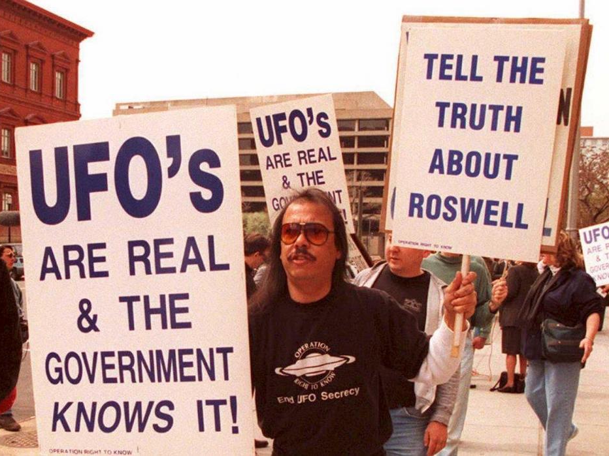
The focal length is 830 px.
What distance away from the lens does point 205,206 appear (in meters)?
2.80

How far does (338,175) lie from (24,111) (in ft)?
174

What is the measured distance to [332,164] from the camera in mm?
6815

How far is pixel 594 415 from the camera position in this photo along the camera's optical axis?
350 inches

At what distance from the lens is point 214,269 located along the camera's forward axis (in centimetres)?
279

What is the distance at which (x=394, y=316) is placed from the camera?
2986 mm

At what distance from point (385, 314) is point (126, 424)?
0.97 meters

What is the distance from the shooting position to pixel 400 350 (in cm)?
297

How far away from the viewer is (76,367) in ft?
9.43

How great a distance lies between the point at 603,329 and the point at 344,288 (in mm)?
18702

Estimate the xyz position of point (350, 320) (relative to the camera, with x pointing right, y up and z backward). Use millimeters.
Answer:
(159, -320, -2882)

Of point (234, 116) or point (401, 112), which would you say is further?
point (401, 112)

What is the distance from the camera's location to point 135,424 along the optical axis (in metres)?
2.82

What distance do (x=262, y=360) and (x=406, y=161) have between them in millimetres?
996

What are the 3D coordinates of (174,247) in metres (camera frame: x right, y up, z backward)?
(-0.44, -0.07, -2.83)

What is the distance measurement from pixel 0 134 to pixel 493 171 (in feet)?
176

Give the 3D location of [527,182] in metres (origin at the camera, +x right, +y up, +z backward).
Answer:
(0.84, 0.17, -3.17)

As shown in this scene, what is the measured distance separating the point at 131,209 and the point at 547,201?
5.19ft

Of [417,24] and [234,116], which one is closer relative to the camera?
[234,116]

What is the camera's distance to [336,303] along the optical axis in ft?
9.55
